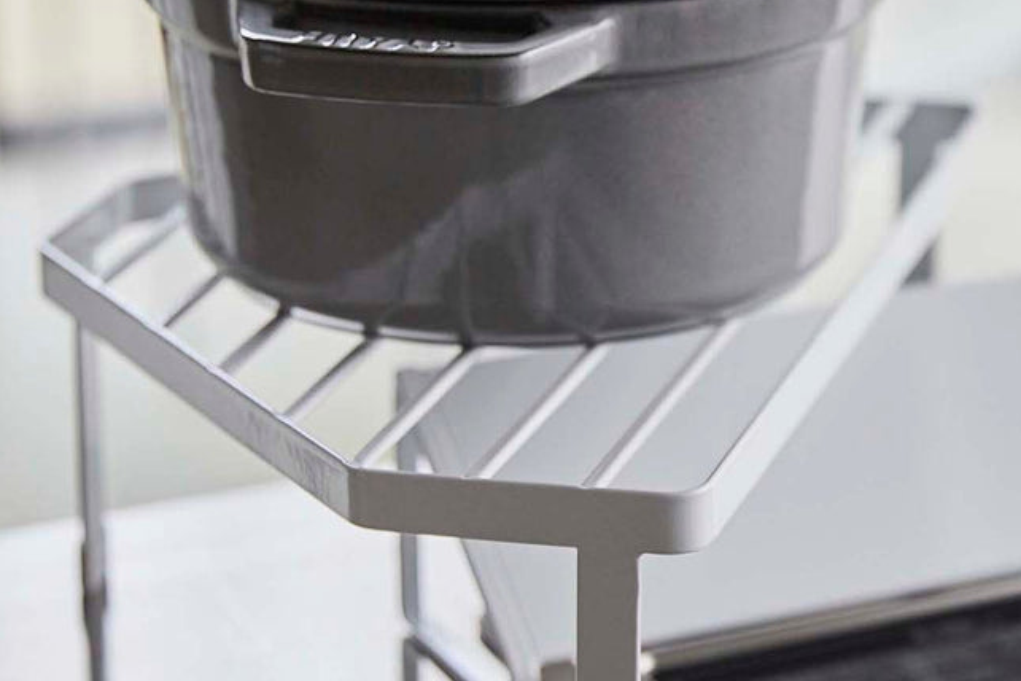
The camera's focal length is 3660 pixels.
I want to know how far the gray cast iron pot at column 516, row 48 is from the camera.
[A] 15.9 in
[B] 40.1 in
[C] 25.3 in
[B]

